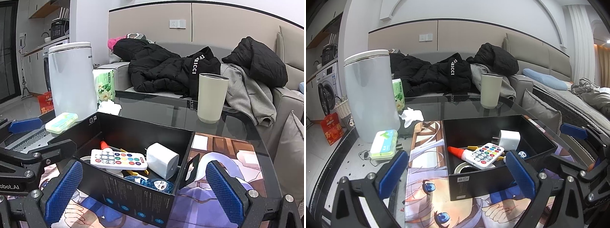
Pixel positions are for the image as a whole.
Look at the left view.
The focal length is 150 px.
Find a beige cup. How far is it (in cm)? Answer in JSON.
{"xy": [212, 97], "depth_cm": 36.0}
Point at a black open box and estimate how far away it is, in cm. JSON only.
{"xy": [137, 197], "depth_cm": 13.3}
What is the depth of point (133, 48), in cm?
110.4
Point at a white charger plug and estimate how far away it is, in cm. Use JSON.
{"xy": [163, 163], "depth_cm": 19.9}
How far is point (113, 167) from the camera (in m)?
0.202
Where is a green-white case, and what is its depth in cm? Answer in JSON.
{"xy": [61, 122], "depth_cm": 31.0}
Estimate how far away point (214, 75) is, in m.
0.397
